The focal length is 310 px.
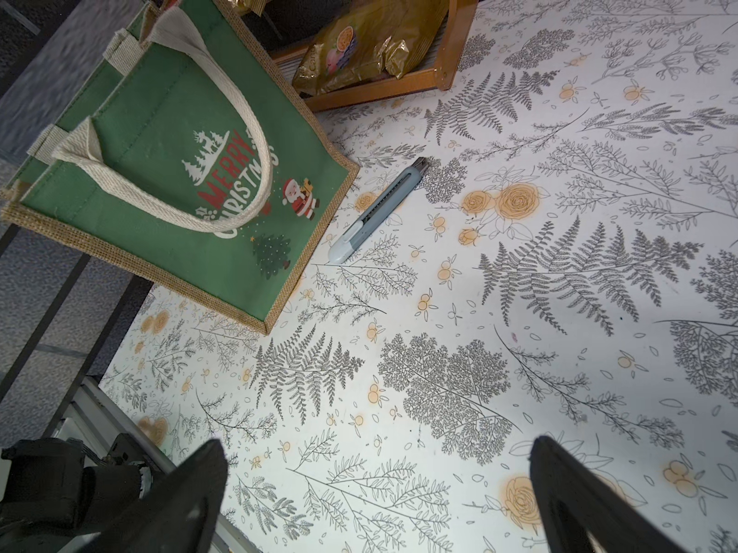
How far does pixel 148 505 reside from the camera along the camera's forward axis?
0.07 metres

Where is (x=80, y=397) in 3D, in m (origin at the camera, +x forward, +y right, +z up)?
(0.564, -0.520, -0.202)

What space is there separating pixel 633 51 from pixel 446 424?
0.39 meters

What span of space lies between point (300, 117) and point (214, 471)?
1.220 feet

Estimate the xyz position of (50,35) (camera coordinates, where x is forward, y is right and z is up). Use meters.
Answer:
(0.494, -0.497, 0.350)

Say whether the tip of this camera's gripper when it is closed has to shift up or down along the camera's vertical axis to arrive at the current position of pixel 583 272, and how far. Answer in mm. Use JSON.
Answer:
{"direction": "up", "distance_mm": 55}

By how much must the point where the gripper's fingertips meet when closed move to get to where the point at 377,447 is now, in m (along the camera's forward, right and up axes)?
(0.184, 0.006, -0.093)

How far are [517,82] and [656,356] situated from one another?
311mm

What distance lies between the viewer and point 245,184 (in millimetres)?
338

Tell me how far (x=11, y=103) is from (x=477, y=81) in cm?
68.0

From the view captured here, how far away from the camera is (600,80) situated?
0.32 meters

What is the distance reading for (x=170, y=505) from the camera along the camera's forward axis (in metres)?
0.07

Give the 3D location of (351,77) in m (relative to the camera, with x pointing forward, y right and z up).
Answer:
(0.472, -0.026, 0.282)

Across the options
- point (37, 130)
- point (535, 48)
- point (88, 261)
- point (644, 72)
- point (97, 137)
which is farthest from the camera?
point (88, 261)

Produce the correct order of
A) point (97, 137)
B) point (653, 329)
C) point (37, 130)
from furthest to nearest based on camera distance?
point (37, 130) > point (97, 137) > point (653, 329)

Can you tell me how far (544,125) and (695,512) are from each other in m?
0.32

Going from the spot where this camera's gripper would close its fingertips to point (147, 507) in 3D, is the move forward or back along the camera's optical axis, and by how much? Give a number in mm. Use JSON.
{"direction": "back", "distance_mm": 26}

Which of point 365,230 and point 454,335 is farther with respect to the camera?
point 365,230

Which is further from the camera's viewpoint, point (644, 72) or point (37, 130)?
point (37, 130)

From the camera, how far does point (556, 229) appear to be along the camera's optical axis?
0.916ft

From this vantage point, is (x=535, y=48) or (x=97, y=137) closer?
(x=97, y=137)

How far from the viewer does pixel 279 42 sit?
2.347 feet

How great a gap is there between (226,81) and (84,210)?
15.7 centimetres

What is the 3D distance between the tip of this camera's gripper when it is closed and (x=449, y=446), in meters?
0.19

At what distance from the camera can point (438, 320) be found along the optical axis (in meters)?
0.30

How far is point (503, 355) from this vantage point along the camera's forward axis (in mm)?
259

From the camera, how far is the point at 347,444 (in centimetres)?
29.3
